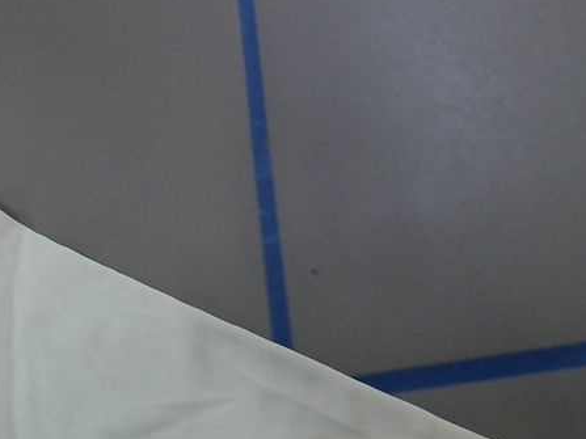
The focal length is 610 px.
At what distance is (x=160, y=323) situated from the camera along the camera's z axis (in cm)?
31.7

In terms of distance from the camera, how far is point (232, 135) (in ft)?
1.120

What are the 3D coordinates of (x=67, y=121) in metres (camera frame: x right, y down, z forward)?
(-0.140, -0.061, 0.377)

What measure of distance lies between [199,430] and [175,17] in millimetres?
246

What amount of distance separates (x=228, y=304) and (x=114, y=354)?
6.7 centimetres

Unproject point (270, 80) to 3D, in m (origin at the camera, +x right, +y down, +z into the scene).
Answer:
(-0.013, -0.079, 0.346)

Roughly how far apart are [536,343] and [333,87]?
0.167 meters

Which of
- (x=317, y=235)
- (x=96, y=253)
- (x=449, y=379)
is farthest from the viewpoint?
(x=96, y=253)

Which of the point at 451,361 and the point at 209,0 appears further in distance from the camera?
the point at 209,0

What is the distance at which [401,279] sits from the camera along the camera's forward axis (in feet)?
0.956

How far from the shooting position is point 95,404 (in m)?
0.312

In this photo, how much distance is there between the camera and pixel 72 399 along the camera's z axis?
1.039ft

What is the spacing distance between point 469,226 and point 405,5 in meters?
0.133

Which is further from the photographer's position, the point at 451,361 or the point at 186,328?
the point at 186,328

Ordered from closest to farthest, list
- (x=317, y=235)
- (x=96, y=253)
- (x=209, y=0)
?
(x=317, y=235) < (x=96, y=253) < (x=209, y=0)

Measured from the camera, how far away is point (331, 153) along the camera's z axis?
0.322 metres

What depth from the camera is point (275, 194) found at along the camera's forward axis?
1.059ft

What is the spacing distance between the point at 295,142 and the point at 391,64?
0.218ft

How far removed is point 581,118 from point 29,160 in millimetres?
313

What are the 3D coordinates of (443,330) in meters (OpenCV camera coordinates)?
(0.069, 0.051, 0.279)

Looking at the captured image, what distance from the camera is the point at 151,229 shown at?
0.336 metres

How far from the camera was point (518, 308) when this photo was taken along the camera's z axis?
0.898 feet

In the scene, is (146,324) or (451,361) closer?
(451,361)
